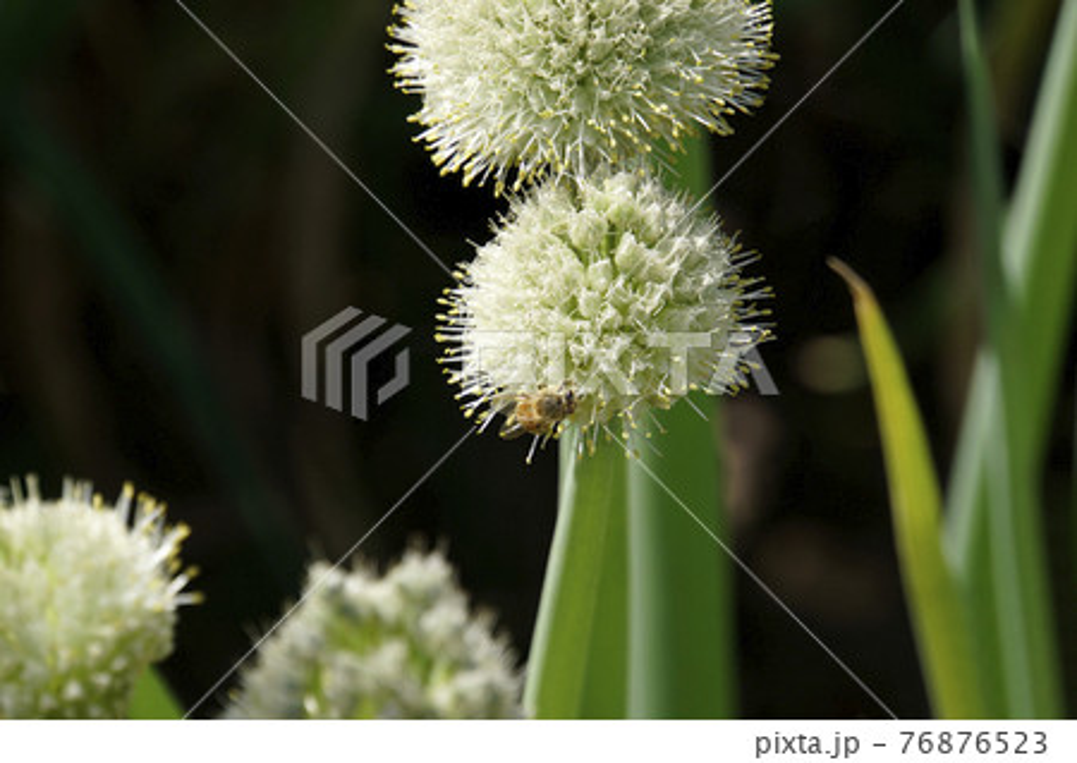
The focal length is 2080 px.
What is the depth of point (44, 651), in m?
0.289
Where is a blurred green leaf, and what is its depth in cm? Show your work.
Pixel: (917, 520)
Edges: (846, 266), (960, 716)
Size in pixels = sqrt((960 - 846)^2 + (716 - 266)^2) = 464 px
Actual size: about 8.0 cm
Distance from the camera = focal length * actual size / size in pixels = 2080 * 8.0 / 464 = 35.9 cm
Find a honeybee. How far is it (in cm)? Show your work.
Pixel: (539, 412)
Edges: (501, 434), (575, 393)
Size in pixels = sqrt((575 - 501)^2 + (434 - 393)^2) = 85 px
Actual size: about 1.3 cm
Distance from the camera = focal length * actual size / size in pixels = 2080 * 1.3 / 85 = 31.8 cm
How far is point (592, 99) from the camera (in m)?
0.315
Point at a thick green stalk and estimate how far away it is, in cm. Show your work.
Pixel: (678, 551)
Edges: (678, 713), (697, 139)
Size in pixels = sqrt((697 - 678)^2 + (713 - 139)^2) = 574 px
Actual size: about 10.1 cm
Distance from the camera = focal length * actual size / size in pixels = 2080 * 10.1 / 574 = 36.6 cm
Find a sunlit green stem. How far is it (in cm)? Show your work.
Pixel: (582, 591)
Edges: (573, 716), (599, 438)
Size in pixels = sqrt((599 - 573)^2 + (716 - 438)^2) = 279 px
Actual size: about 4.1 cm
Distance from the camera = focal length * actual size / size in pixels = 2080 * 4.1 / 279 = 30.6 cm
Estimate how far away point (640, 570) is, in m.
0.360
